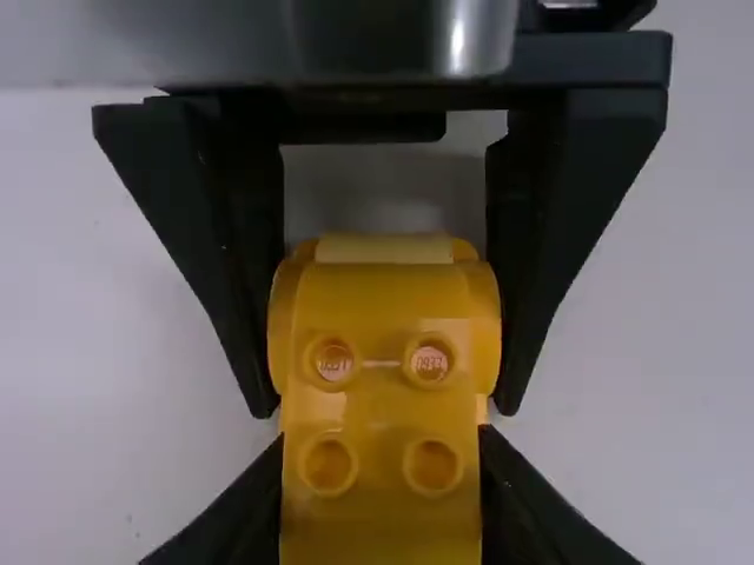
> How should the TCP move, along its own three axes, to reach the yellow block near [383, 340] in cm?
left: 0 centimetres, up: 3 centimetres, back: 0 centimetres
